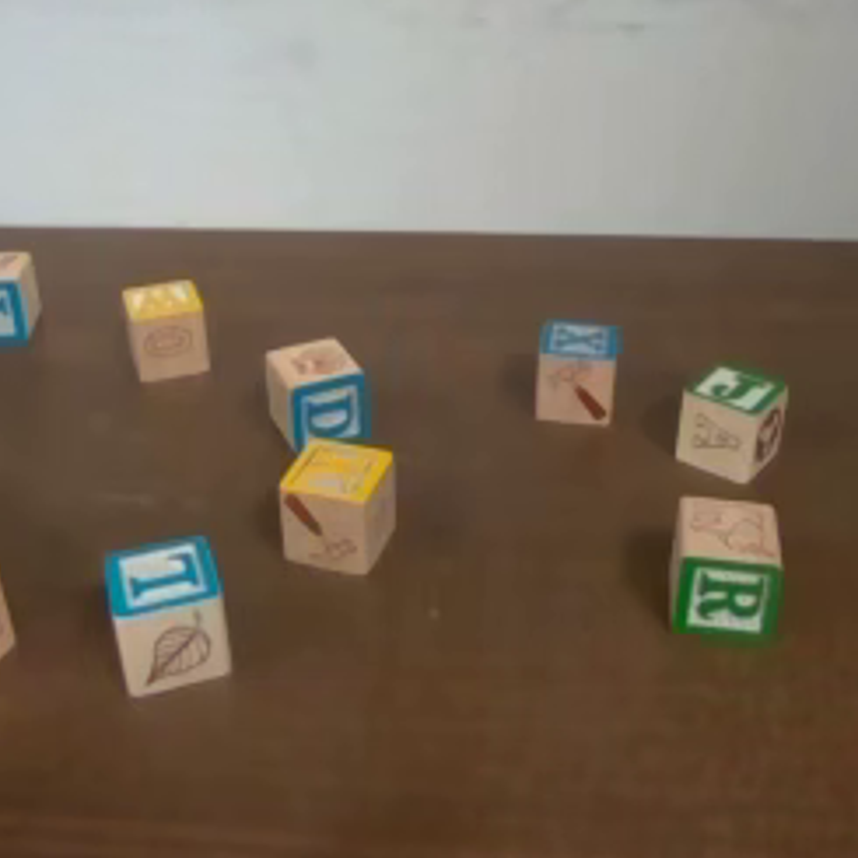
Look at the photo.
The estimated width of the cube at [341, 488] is 3.6 centimeters.
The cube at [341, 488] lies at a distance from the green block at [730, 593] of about 12.5 centimeters.
